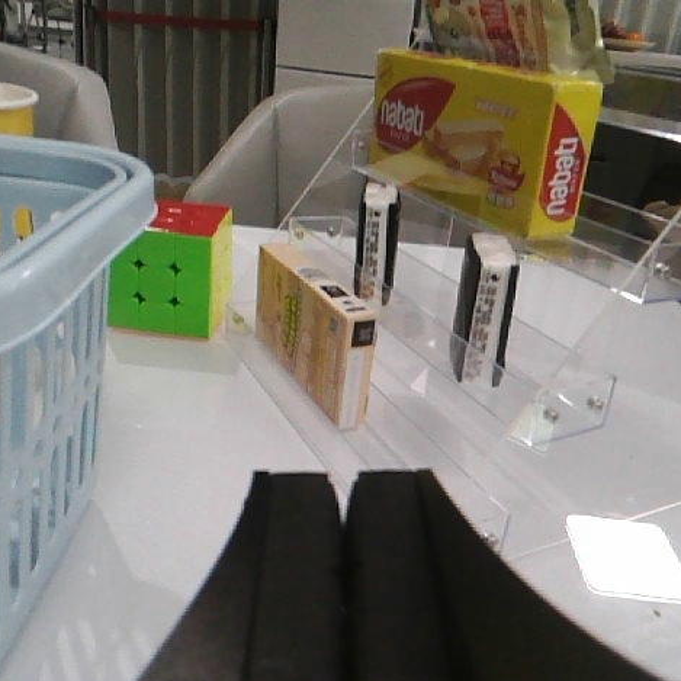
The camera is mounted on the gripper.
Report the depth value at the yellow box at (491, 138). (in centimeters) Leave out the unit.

44.8

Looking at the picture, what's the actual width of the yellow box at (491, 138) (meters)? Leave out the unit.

0.093

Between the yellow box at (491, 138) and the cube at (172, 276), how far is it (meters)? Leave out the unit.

0.274

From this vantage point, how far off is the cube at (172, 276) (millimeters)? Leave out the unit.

578

